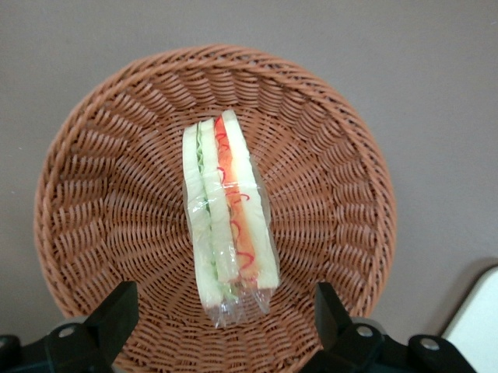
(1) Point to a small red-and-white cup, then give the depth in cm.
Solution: No small red-and-white cup in view.
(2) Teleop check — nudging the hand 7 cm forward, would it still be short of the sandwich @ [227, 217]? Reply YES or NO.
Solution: NO.
